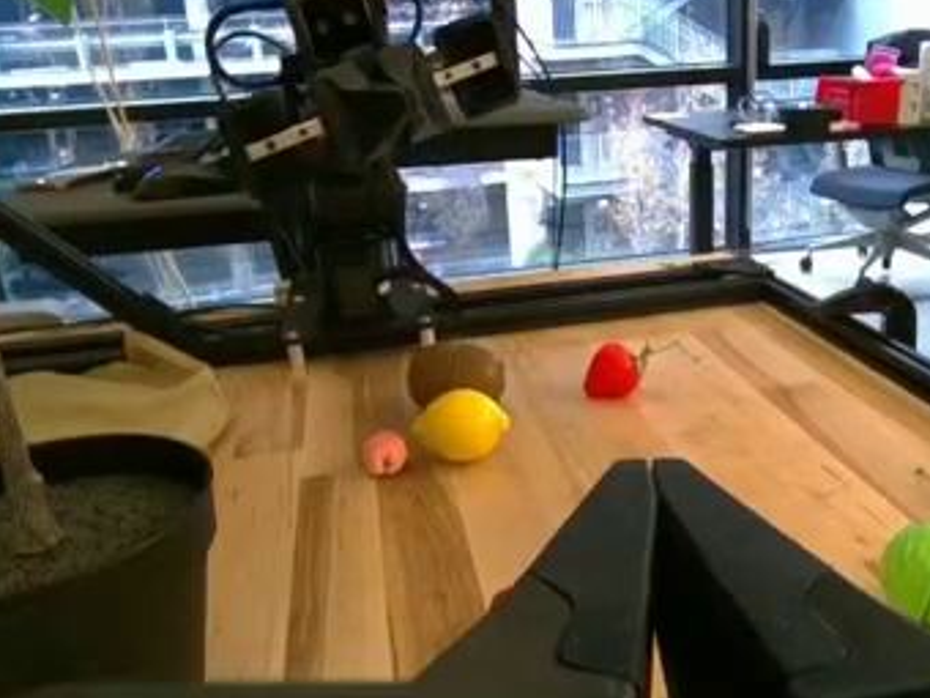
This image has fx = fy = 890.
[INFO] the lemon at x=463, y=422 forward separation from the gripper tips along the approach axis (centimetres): 37.0
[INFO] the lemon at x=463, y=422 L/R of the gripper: left
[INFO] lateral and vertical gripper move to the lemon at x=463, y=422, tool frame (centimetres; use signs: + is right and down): (-7.7, 16.8)
